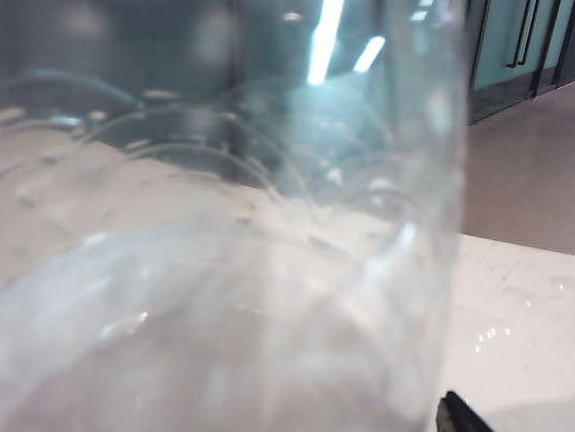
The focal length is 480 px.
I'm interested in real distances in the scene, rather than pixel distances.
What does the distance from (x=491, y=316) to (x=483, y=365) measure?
0.142ft

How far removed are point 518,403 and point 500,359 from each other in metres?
0.029

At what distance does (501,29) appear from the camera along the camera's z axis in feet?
10.384

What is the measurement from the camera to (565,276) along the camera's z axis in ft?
1.028

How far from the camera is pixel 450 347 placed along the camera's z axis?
25.1 centimetres

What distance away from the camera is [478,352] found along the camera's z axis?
248 mm

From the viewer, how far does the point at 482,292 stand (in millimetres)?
296

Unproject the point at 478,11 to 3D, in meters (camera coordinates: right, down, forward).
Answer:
(1.154, -1.234, 2.889)

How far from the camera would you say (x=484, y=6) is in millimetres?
2923

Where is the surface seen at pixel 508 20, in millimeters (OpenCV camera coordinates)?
(1480, -1306, 3198)

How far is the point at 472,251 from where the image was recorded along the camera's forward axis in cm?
34.0

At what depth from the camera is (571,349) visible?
9.90 inches

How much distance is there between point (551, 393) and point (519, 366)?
0.062 feet

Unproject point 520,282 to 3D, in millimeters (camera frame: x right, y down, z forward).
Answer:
(150, 43, 306)

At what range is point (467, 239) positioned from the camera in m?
0.354
